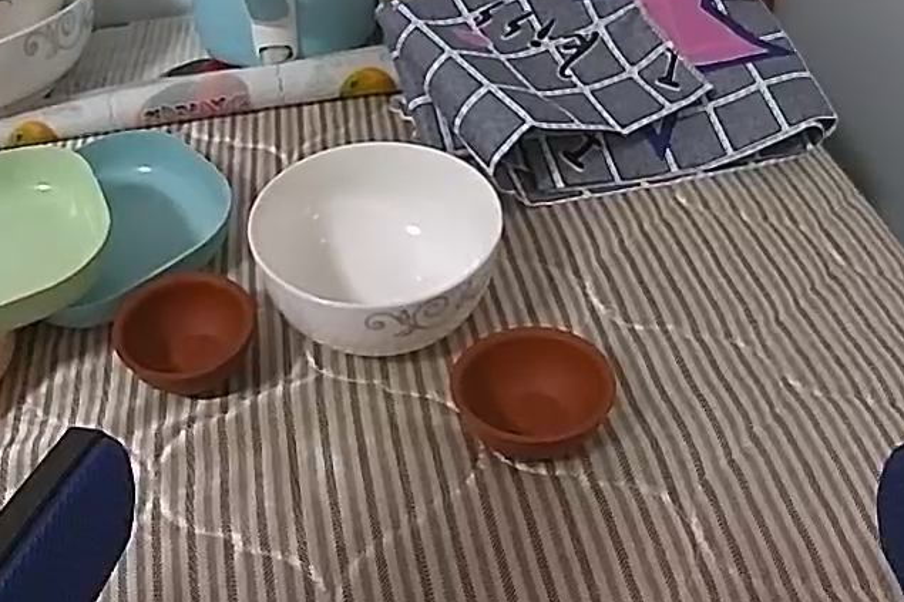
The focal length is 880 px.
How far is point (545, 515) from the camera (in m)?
0.351
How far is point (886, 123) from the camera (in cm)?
67.5
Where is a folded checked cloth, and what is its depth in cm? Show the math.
Position in the image: (605, 80)
Opposite edges: (402, 108), (794, 46)
Size in pixels = sqrt((794 - 402)^2 + (108 - 46)^2) = 397 px
Actual size ≈ 27.2 cm
Distance from the camera = focal length * actual size / size in pixels = 880 * 27.2 / 397 = 60.3 cm
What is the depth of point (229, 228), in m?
0.493
